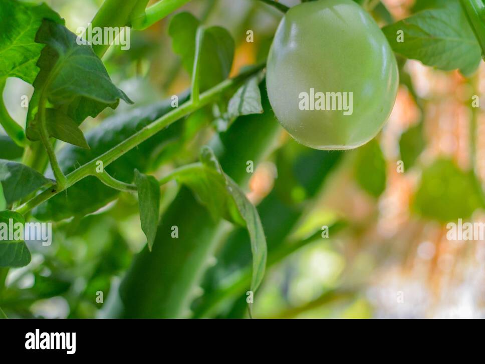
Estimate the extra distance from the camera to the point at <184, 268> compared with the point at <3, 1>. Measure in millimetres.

about 133 millimeters

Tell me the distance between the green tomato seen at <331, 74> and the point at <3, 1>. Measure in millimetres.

about 121 millimeters

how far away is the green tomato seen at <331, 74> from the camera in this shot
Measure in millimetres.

about 335 millimeters

